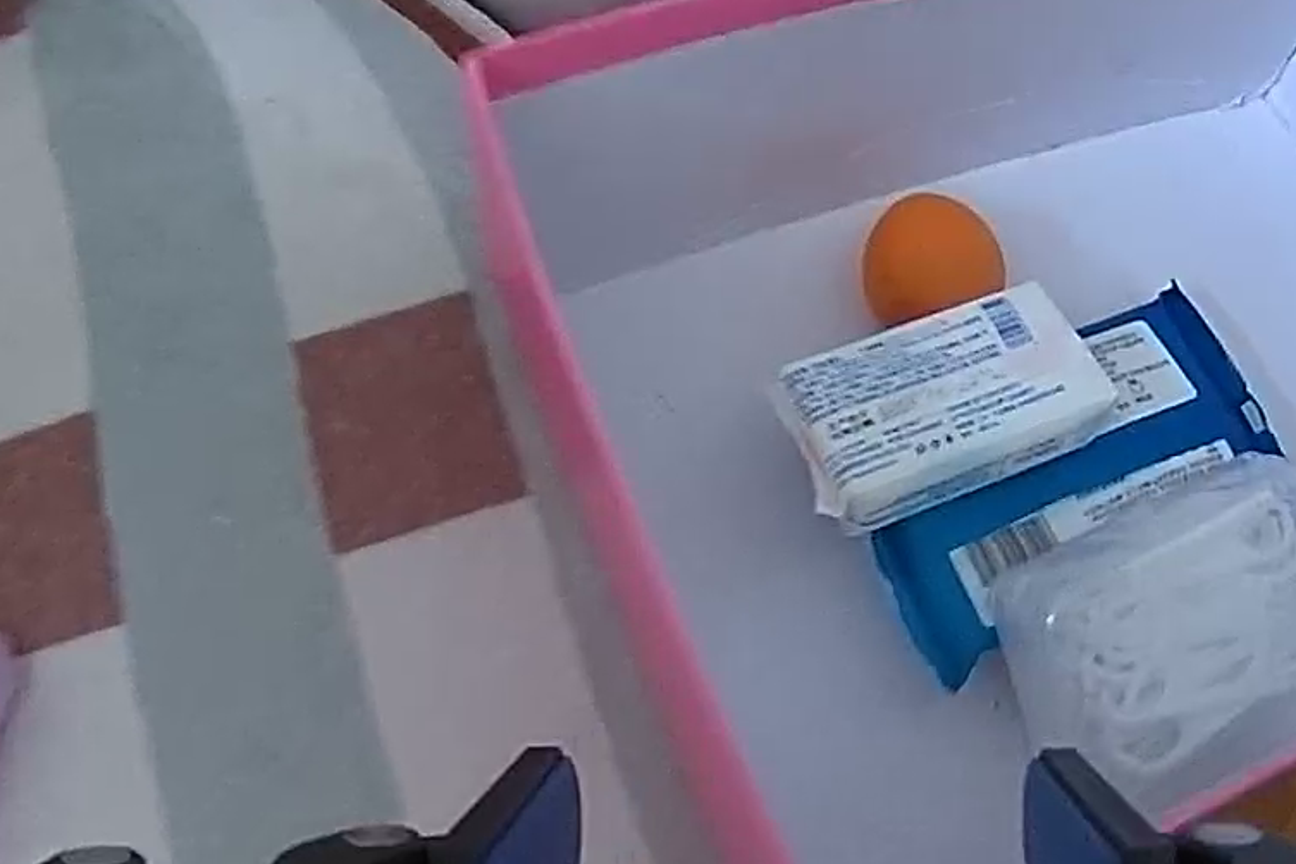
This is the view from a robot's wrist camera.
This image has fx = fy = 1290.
Quick one: the pink box or the striped rug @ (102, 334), which is farther out from the camera?

The pink box

What would you say the width of the orange ball @ (933, 250) is?

3.8 cm

How far from the camera would you say the orange ball @ (933, 250) is?

34.3 cm

Report the point-to-point distance between the striped rug @ (102, 334) and the pink box @ (1277, 102).

39.9 cm

